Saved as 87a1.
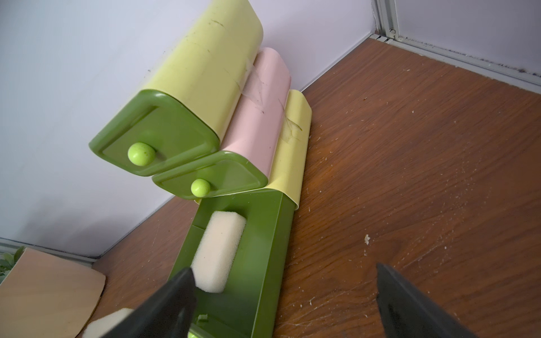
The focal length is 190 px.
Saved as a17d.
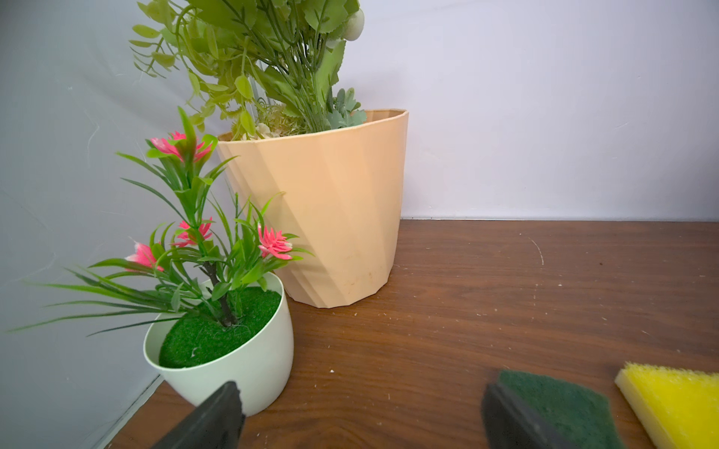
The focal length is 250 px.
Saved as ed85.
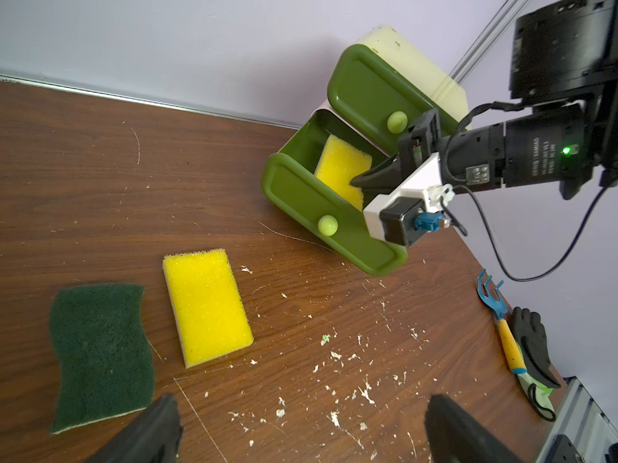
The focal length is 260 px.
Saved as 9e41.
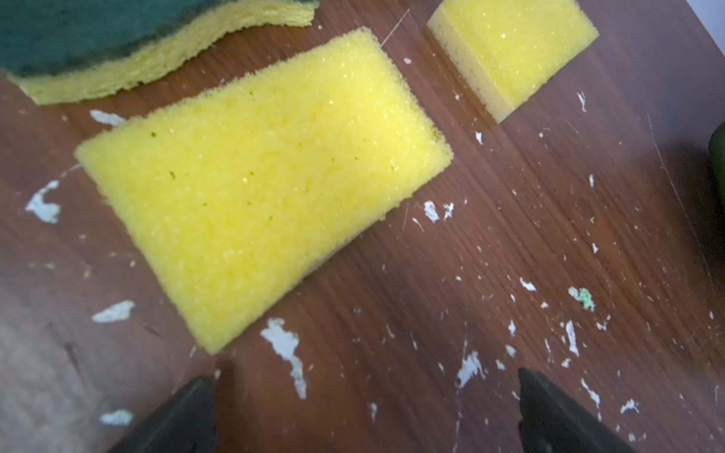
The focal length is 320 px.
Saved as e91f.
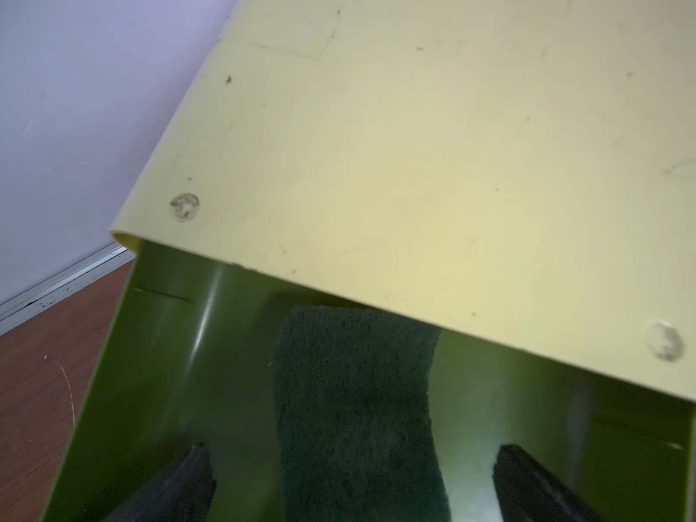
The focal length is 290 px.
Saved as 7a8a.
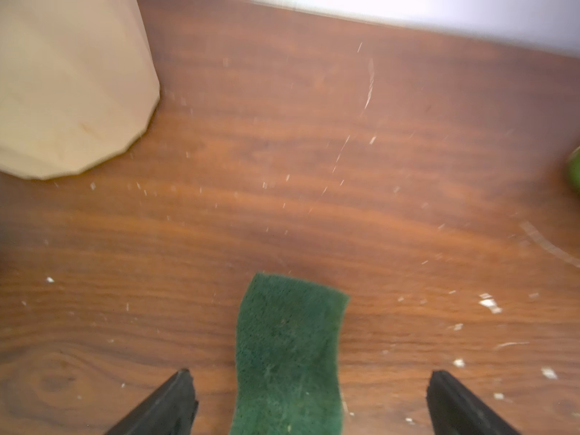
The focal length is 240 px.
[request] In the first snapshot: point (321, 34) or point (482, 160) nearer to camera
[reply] Point (482, 160).
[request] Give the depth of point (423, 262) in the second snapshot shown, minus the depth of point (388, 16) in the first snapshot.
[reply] -7 cm.
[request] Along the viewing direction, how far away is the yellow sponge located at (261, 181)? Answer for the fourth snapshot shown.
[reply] 11 cm.
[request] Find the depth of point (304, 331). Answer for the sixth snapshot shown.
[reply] 15 cm.
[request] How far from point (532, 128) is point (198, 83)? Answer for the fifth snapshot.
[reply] 11 cm.
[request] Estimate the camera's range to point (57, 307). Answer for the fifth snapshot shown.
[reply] 32 cm.
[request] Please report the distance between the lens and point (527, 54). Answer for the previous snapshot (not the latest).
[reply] 11 cm.
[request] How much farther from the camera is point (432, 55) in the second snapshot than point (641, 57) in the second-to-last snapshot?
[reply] 27 cm.
